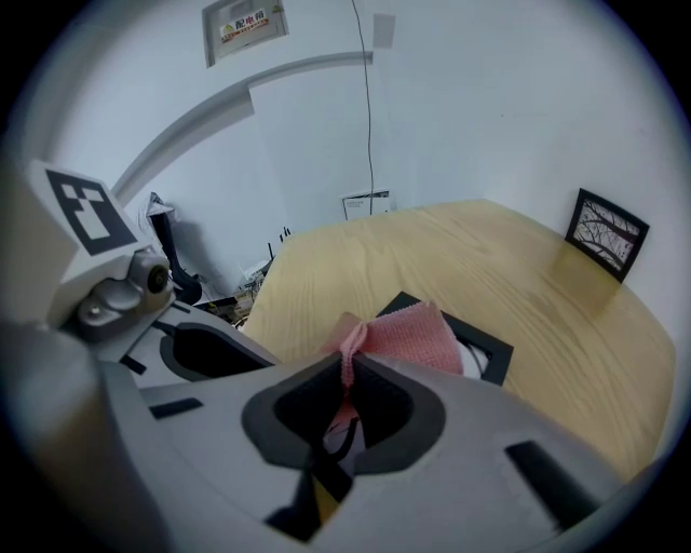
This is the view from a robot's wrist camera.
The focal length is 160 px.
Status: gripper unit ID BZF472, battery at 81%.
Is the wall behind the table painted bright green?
No, the wall is white.
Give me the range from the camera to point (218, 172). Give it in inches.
30.8 inches.
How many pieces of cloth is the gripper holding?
Just one.
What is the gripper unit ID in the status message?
The gripper unit ID is BZF472.
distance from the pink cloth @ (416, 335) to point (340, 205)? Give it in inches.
37.5 inches.
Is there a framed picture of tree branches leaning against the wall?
Yes, a black-framed picture of branches is leaning against the wall on the right.
